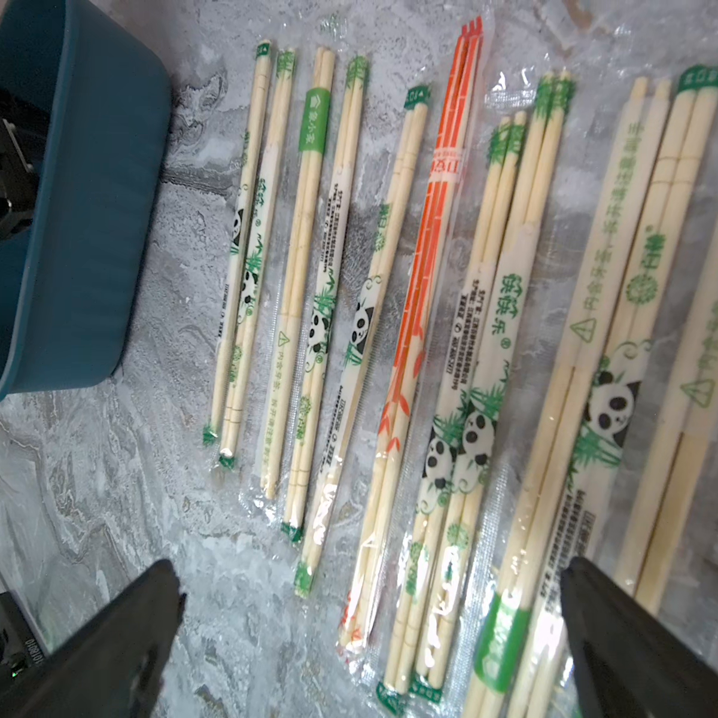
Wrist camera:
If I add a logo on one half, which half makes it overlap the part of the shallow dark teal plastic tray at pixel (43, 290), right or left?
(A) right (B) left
(B)

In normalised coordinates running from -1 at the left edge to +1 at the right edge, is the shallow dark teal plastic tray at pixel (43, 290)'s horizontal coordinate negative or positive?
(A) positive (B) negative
(B)

